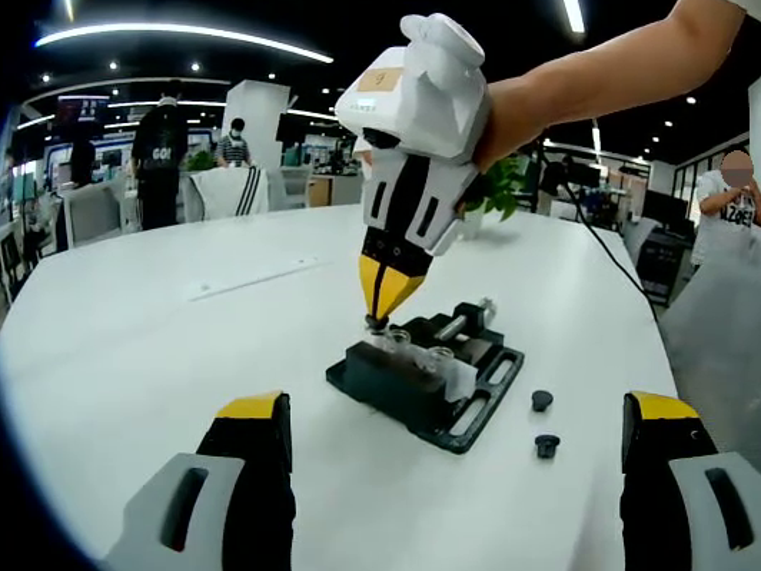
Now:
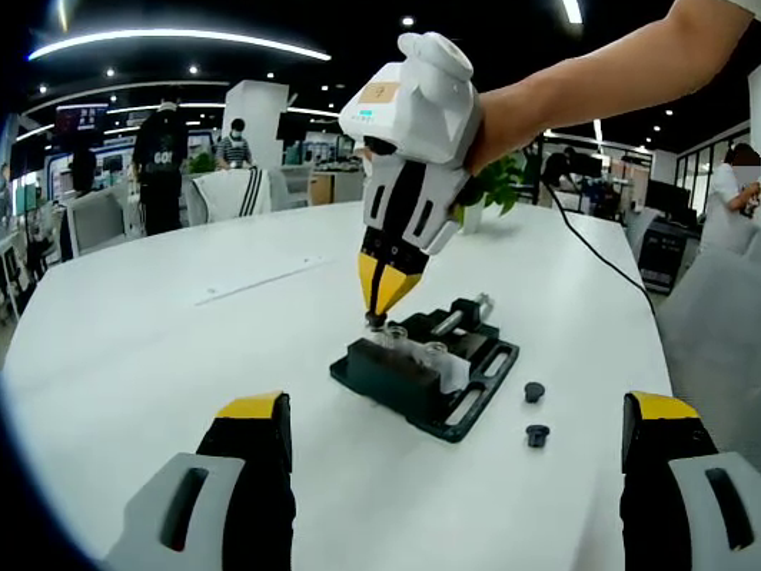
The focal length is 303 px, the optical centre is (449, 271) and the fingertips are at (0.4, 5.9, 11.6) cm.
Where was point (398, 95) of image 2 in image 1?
[402, 81]
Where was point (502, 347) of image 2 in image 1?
[507, 353]
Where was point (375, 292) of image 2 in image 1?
[377, 294]
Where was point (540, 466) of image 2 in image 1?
[548, 477]
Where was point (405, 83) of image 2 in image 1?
[410, 68]
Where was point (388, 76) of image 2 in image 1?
[390, 61]
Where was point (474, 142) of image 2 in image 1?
[483, 135]
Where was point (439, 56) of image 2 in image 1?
[448, 38]
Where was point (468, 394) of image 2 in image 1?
[473, 402]
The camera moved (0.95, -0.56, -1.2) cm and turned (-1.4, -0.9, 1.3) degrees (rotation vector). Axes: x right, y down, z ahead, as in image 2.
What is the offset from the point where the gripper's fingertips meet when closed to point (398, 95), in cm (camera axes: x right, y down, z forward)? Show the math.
Same point in image 1: (402, 81)
Lens distortion: too large to triangulate
Depth by eye ≈ 13.8 cm
Right of the camera ≈ -2.7 cm
Down from the camera ≈ -9.2 cm
From the fingertips = (right, down, depth) − fingertips = (-2.7, -9.2, 13.8) − (0.4, 5.9, 11.6) = (-3.1, -15.1, 2.2) cm
Between the fingers? no
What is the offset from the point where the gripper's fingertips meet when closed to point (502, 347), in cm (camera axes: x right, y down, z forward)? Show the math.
Same point in image 1: (507, 353)
Lens distortion: too large to triangulate
Depth by eye ≈ 33.4 cm
Right of the camera ≈ 6.1 cm
Down from the camera ≈ 8.6 cm
From the fingertips = (right, down, depth) − fingertips = (6.1, 8.6, 33.4) − (0.4, 5.9, 11.6) = (5.7, 2.7, 21.8) cm
Between the fingers? no
